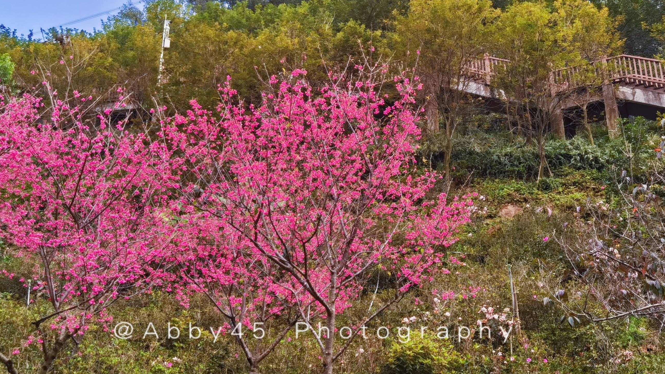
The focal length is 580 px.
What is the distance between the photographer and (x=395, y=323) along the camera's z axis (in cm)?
801

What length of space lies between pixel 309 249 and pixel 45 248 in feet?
9.01

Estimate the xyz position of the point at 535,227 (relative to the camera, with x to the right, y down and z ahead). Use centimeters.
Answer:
(363, 72, 1075)

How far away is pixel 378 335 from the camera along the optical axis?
7317mm

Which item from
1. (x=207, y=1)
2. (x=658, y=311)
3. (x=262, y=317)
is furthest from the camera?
(x=207, y=1)

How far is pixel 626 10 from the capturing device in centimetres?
2086

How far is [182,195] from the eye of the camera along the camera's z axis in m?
5.63

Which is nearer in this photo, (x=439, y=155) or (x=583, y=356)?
(x=583, y=356)

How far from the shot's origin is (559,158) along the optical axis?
13.8 metres

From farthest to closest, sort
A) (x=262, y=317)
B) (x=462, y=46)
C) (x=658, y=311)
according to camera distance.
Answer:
(x=462, y=46) → (x=262, y=317) → (x=658, y=311)

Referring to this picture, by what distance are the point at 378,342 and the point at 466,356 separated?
1.09 m

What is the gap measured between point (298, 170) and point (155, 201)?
6.56 feet

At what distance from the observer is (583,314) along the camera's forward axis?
461 centimetres

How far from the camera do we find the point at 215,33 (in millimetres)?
14617

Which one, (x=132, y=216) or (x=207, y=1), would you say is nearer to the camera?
(x=132, y=216)

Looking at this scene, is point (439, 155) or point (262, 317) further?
point (439, 155)

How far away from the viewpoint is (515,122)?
52.2ft

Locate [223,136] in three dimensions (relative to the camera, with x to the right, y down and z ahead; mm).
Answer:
(-1661, -763, 8718)

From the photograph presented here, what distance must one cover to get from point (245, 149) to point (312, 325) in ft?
7.81

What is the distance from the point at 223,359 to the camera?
7.03 meters

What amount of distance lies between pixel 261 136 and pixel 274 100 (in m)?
0.67

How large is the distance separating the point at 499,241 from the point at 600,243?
6.05 m

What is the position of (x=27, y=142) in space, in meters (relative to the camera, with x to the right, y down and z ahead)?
(-2.86, -0.42, 5.27)
